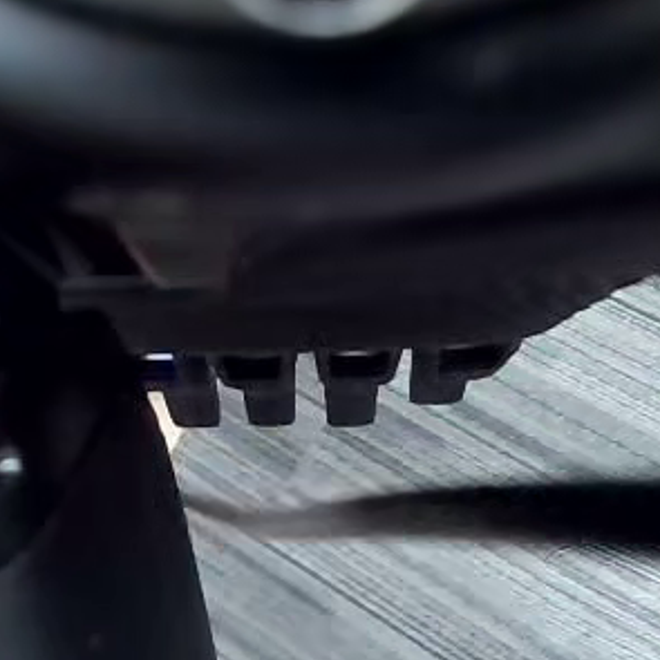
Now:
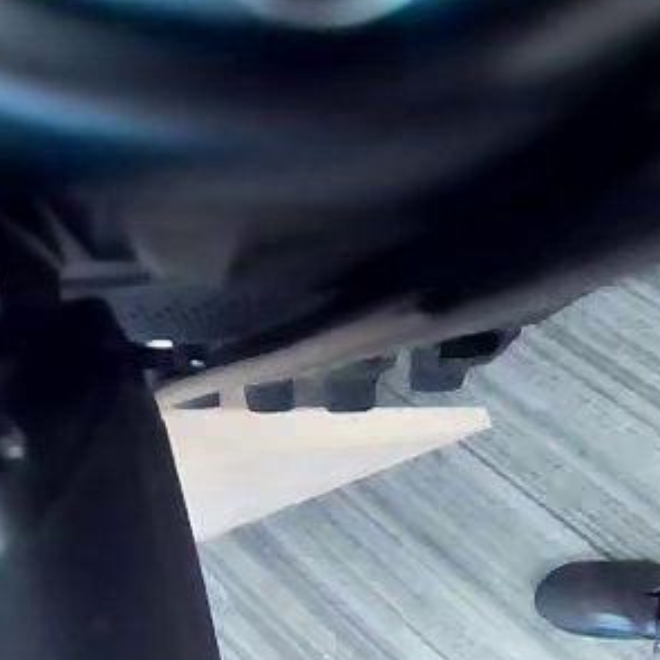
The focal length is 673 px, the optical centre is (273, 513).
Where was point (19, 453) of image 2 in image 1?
on the gripper
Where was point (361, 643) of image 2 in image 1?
out of view
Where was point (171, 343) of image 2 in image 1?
on the gripper
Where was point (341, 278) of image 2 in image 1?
on the gripper
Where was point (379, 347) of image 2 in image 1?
moved
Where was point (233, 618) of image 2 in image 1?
out of view
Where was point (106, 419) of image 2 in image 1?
on the gripper
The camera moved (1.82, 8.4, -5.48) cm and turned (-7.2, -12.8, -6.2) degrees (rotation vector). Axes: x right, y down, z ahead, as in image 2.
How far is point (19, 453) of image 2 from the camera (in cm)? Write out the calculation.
Match in image 1: it moves with the camera, so can't triangulate
Depth by eye: about 5.1 cm
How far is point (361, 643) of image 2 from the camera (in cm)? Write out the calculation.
Match in image 1: out of view, so can't triangulate
Depth by eye: about 72.7 cm
